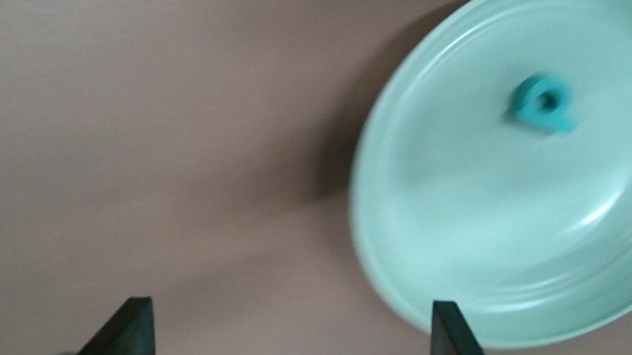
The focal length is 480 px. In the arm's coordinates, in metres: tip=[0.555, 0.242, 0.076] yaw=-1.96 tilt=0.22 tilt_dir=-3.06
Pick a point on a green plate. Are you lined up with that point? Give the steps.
Green plate: at (460, 247)
Spot straight below the gripper: (288, 205)
Offset right in the image ≈ 0.091 m
Offset up in the image ≈ -0.027 m
Image right, in the arm's axes = (cos(yaw), sin(yaw)) = (cos(-1.96), sin(-1.96)) = (-0.379, -0.925)
Image up, in the arm's axes = (-sin(yaw), cos(yaw)) = (0.925, -0.379)
Move = offset right · image right + offset up · image up = 0.091 · (-0.379, -0.925) + (-0.027) · (0.925, -0.379) = (-0.059, -0.074) m
Goal = tip + move = (0.555, 0.242) + (-0.059, -0.074) = (0.496, 0.168) m
Distance to move = √((-0.059)² + (-0.074)²) = 0.095 m
Lined up (within 0.02 m)? 0.095 ≥ 0.02, so no
